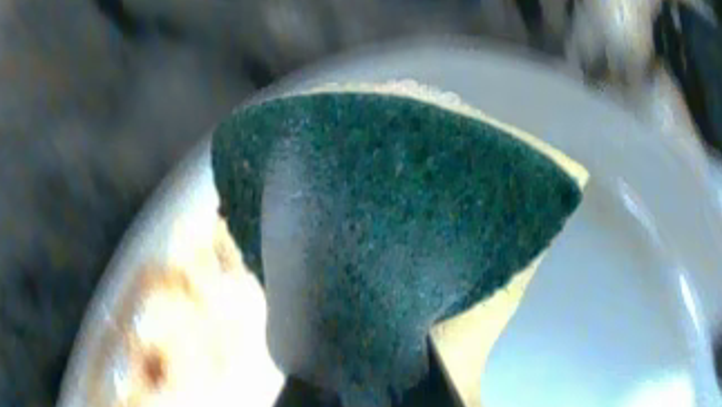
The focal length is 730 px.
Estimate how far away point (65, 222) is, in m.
0.155
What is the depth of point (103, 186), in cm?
15.9
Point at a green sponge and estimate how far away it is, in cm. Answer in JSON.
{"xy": [390, 195], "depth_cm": 8.4}
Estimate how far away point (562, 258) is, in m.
0.204
